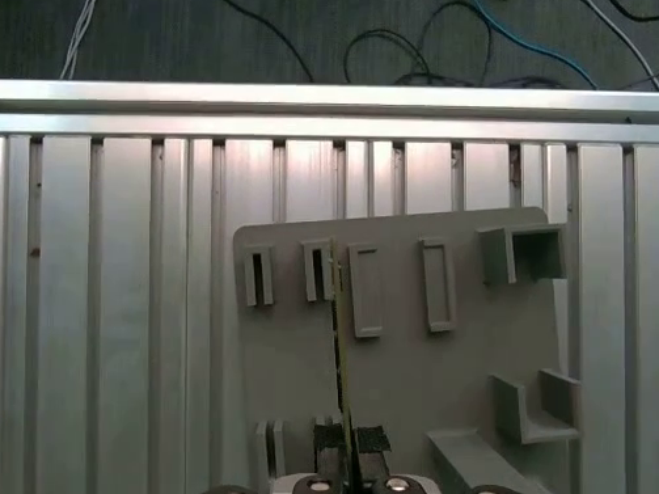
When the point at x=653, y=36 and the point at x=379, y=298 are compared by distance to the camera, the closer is the point at x=379, y=298.
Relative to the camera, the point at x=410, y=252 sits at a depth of 33.8 cm.
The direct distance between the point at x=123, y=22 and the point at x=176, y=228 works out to 104.4 cm.
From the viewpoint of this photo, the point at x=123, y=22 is 117.4 cm away.
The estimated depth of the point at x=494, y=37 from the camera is 123.5 cm.
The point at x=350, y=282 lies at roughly 32.7 cm from the camera.
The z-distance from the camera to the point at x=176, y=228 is 33.9 cm.
